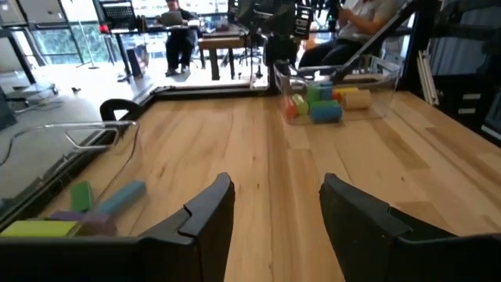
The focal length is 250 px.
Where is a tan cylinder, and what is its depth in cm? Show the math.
Pixel: (355, 100)
Opposite edges: (341, 99), (371, 99)
Size in pixels = 371 − 341 = 30 px
True size ≈ 7.2 cm
Distance from the camera = focal length × true size / size in pixels = 250 × 7.2 / 30 = 60.0 cm
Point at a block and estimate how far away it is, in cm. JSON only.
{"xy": [81, 192], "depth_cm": 36.5}
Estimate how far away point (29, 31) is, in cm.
390.0
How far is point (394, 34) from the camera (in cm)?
66.0
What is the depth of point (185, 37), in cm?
397.7
